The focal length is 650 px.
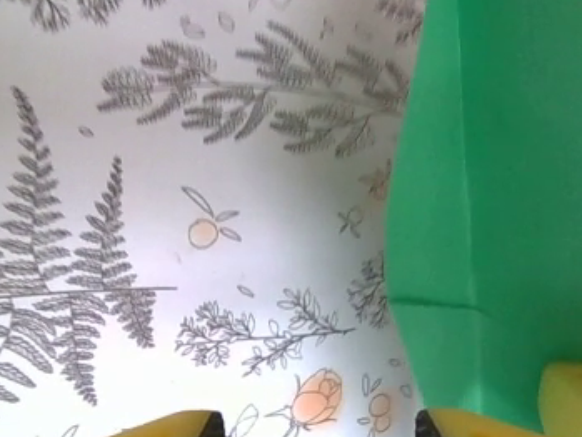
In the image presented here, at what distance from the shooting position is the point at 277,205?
0.624ft

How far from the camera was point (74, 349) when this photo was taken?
0.531 feet

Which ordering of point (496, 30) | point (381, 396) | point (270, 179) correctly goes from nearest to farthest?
point (496, 30), point (270, 179), point (381, 396)

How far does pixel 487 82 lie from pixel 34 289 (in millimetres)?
117

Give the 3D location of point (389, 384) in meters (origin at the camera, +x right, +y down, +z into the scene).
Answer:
(0.033, 0.056, 0.219)

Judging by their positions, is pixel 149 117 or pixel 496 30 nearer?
pixel 496 30

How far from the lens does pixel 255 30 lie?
18.3 centimetres

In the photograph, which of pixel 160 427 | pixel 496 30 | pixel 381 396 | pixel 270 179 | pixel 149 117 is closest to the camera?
pixel 160 427

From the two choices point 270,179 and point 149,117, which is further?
point 270,179

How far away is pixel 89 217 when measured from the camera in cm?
16.1

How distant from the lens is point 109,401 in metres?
0.167

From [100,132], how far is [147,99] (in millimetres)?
15

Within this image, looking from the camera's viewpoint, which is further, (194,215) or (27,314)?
(194,215)

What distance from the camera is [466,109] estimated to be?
0.153 meters

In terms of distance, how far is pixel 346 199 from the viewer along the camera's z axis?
0.204 m

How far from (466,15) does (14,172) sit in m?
0.110

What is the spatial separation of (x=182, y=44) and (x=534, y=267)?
0.350 feet

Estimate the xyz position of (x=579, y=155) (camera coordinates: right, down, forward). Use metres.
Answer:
(0.063, -0.014, 0.140)

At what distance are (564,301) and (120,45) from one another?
4.99 inches

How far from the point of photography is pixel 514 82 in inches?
5.63

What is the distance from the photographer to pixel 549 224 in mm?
151

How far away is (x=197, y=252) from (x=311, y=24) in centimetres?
7.5

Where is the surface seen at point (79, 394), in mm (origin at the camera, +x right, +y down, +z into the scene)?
(-52, 44, 163)
